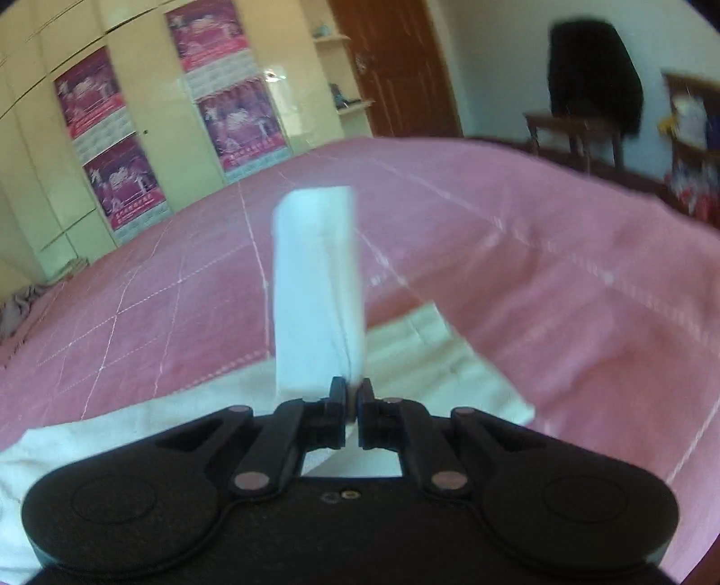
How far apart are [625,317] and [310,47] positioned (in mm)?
2014

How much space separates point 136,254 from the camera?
830 mm

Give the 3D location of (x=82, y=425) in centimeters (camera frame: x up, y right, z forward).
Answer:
(-13.7, -31.9, 27.7)

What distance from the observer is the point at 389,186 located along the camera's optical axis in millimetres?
552

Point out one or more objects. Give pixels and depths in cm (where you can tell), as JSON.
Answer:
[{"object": "dark garment", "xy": [595, 75], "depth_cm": 103.6}, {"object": "postered wardrobe", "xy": [234, 117], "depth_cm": 154.8}, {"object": "brown door", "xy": [397, 68], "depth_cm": 208.9}, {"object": "pants", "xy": [315, 287]}, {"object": "bedspread", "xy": [539, 252], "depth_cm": 28.8}]

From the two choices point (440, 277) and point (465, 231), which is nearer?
point (440, 277)

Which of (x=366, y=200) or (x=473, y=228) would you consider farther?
(x=366, y=200)

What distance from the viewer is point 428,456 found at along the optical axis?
0.066 metres

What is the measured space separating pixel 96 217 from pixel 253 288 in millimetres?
1809

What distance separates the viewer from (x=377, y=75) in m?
2.072

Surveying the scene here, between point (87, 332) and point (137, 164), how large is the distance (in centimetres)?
144.7

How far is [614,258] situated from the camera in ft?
0.795

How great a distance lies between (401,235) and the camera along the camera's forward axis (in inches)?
15.71

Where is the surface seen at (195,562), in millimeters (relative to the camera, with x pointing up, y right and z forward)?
(-38, -23, 34)

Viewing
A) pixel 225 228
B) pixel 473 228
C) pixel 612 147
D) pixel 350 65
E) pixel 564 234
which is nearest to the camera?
pixel 564 234

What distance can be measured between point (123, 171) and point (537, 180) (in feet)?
6.420

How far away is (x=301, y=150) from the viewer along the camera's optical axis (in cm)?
176.9

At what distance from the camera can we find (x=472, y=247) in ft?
1.088
